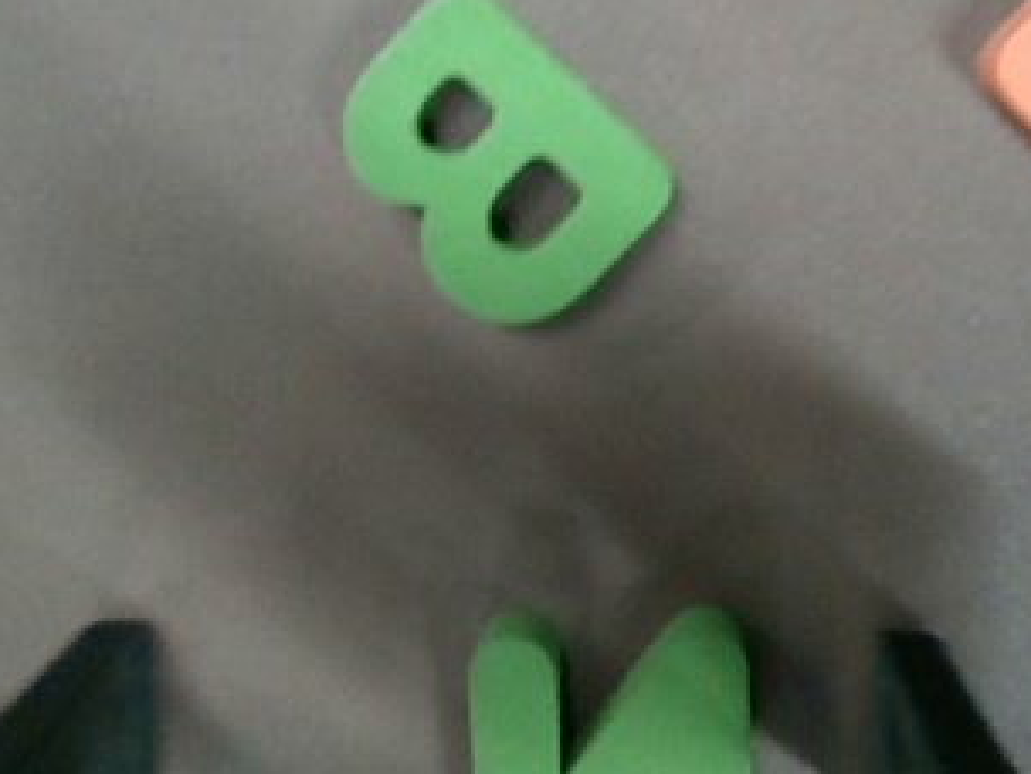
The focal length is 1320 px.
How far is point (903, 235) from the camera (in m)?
0.141
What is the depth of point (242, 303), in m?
0.141
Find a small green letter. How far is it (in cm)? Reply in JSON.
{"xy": [673, 734], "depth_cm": 13.9}
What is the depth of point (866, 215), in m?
0.140
